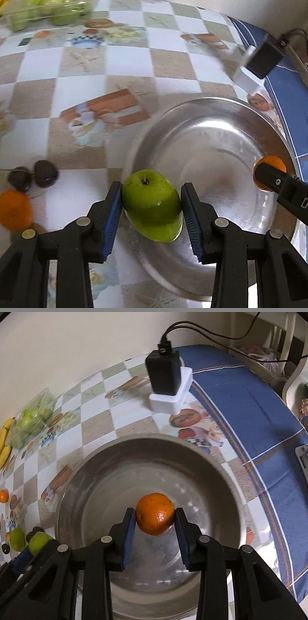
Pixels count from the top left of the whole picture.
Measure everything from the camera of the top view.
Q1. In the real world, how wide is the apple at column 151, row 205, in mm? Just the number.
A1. 34

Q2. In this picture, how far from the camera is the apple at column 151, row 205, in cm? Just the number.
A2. 9.9

